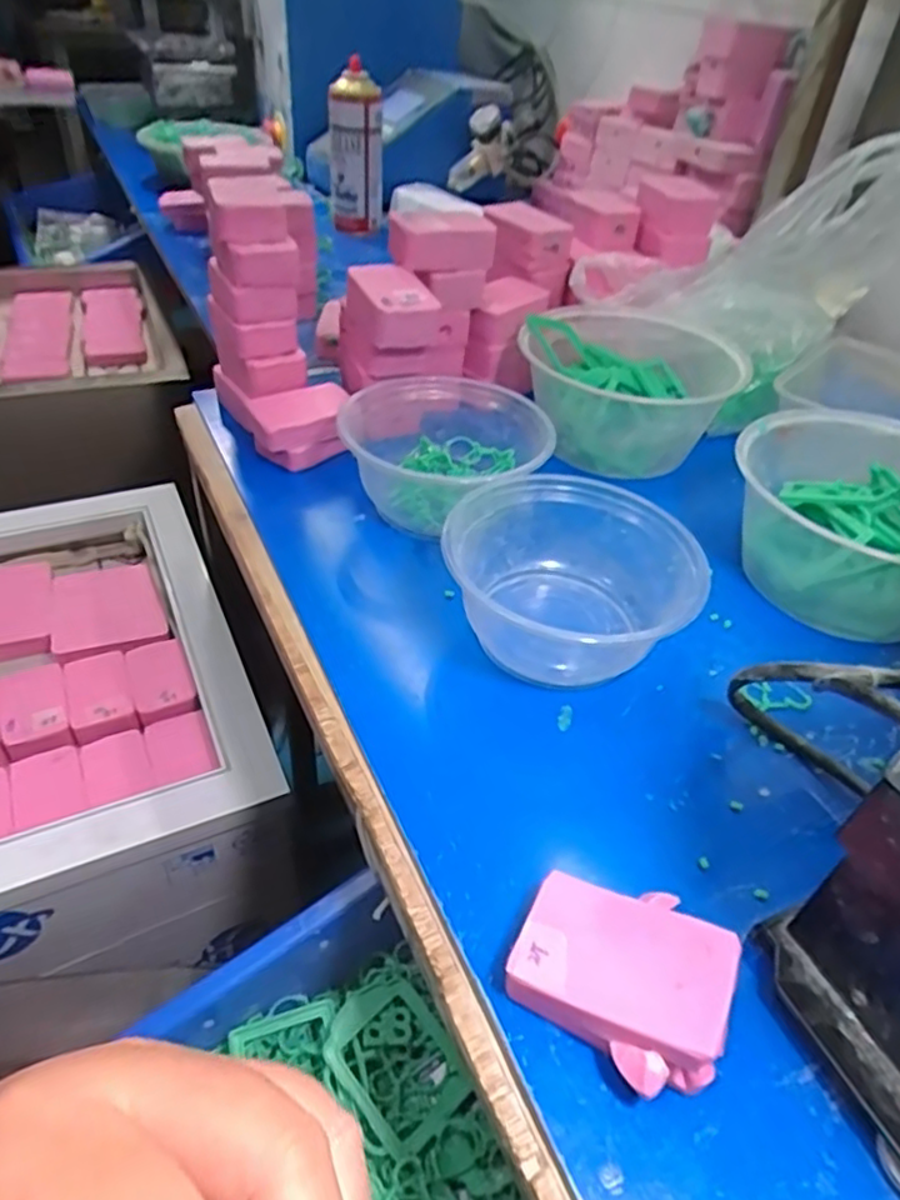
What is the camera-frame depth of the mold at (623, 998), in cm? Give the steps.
Edge pixels: (517, 935), (727, 1030)
Actual span across the view ≈ 8.2 cm
Span in pixels = √((727 − 517)² + (1030 − 935)²) = 230 px
Focal length ≈ 740 px
Distance from the camera = focal length × actual span / span in pixels = 740 × 8.2 / 230 = 26.4 cm
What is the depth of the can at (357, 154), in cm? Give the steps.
Edge pixels: (354, 53), (354, 233)
Actual span across the view ≈ 22.7 cm
Span in pixels = 233 − 53 = 180 px
Distance from the camera = focal length × actual span / span in pixels = 740 × 22.7 / 180 = 93.3 cm
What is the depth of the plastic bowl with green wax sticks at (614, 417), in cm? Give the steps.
Edge pixels: (530, 378), (750, 378)
Actual span across the view ≈ 17.1 cm
Span in pixels = 750 − 530 = 220 px
Distance from the camera = focal length × actual span / span in pixels = 740 × 17.1 / 220 = 57.5 cm
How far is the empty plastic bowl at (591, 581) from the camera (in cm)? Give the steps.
Edge pixels: (445, 566), (709, 566)
Actual span across the view ≈ 14.6 cm
Span in pixels = 709 − 445 = 264 px
Distance from the camera = focal length × actual span / span in pixels = 740 × 14.6 / 264 = 40.9 cm
